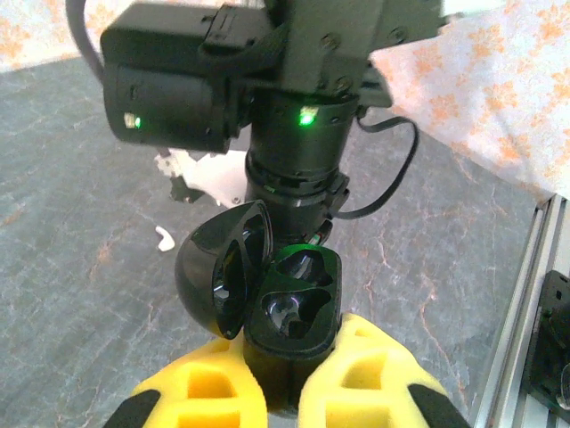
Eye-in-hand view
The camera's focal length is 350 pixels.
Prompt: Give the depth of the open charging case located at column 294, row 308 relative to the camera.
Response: 86 mm, roughly.

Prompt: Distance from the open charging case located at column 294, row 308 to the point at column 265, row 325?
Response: Approximately 13 mm.

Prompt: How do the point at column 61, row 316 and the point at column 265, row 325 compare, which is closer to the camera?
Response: The point at column 265, row 325 is nearer.

